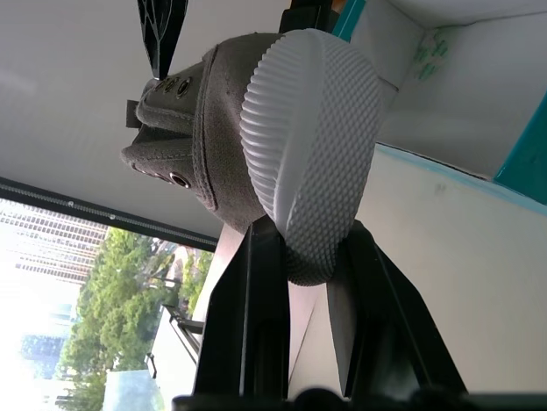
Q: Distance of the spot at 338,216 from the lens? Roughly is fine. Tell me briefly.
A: The depth is 7 cm.
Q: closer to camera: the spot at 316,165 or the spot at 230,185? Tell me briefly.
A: It's the spot at 316,165.
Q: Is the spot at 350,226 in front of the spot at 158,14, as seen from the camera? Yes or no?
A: Yes.
